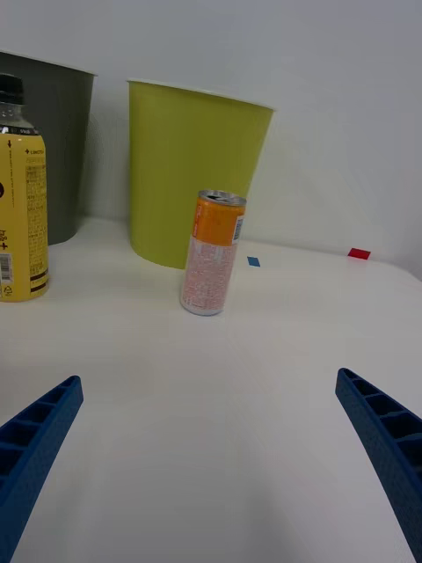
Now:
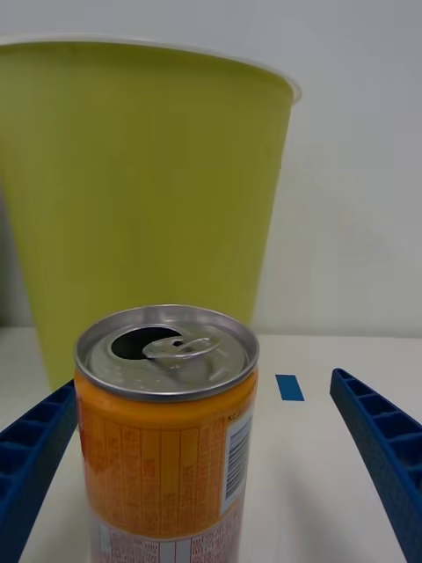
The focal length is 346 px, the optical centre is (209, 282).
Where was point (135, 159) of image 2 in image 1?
[207, 136]
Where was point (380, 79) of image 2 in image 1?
[327, 97]
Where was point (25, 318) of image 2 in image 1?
[99, 212]
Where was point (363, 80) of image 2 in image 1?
[318, 96]
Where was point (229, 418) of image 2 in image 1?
[238, 214]
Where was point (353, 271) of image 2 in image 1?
[300, 208]
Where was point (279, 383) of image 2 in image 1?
[248, 260]
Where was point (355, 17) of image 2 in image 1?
[317, 61]
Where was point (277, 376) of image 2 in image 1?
[248, 257]
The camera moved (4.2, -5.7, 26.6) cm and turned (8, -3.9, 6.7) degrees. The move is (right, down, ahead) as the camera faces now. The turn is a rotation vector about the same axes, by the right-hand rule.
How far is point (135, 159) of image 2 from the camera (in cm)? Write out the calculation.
Match in image 1: (207, 136)
Lens distortion: small
With the camera's turn undone = (207, 136) rotated by (-8, 3.9, -6.7) degrees = (217, 190)
Parallax in x = 217 − 135 = 82 px
Pixels from centre = 217 − 209 = 8 px
Depth = (focal length × move right − pixels from centre × move ahead) ÷ parallax = (346 × 4.2 − 8 × 26.6) ÷ 82 = (1453.2 − 212.8) ÷ 82 = 1240.4 ÷ 82 = 15.1 cm
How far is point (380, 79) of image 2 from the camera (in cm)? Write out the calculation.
Match in image 1: (327, 97)
Lens distortion: small
With the camera's turn undone = (327, 97) rotated by (-8, 3.9, -6.7) degrees = (326, 139)
Parallax in y = 139 − 79 = 60 px
Pixels from centre = 139 − 282 = -143 px
Depth = (focal length × move down − pixels from centre × move ahead) ÷ parallax = (346 × (-5.7) − (-143) × 26.6) ÷ 60 = (-1972.2 − (-3803.8)) ÷ 60 = 1831.6 ÷ 60 = 30.5 cm
